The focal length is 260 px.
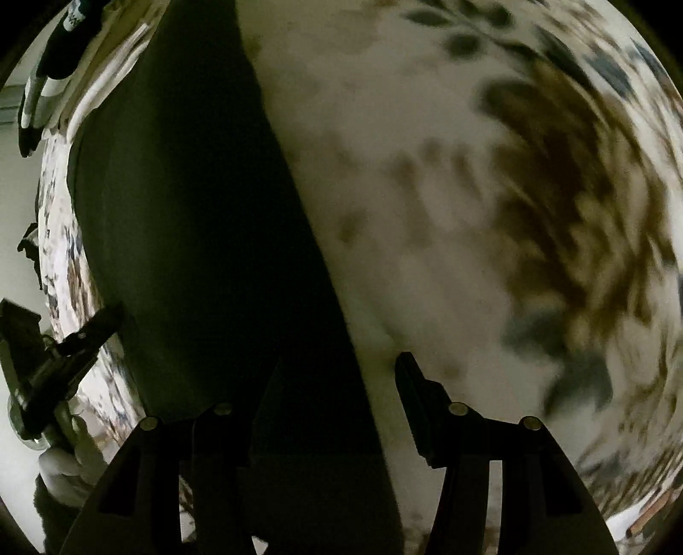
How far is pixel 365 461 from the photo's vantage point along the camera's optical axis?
12.7 cm

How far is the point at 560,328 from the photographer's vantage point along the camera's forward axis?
98 millimetres

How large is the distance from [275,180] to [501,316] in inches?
5.23

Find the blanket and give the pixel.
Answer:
[448, 192]

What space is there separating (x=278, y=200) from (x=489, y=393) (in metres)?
0.15

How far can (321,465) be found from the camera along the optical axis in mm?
130

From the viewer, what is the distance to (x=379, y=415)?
0.13 m

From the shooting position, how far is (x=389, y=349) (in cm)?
12.9

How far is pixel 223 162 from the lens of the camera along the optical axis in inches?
5.08

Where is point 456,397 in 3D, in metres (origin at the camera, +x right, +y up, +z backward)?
(0.063, -0.059, -0.121)

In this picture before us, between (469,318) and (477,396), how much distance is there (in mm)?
44

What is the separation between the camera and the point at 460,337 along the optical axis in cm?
11.8

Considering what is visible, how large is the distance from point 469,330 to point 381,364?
4.7 cm

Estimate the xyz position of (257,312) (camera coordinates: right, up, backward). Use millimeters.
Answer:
(-43, -13, -134)

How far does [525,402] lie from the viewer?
0.358 ft
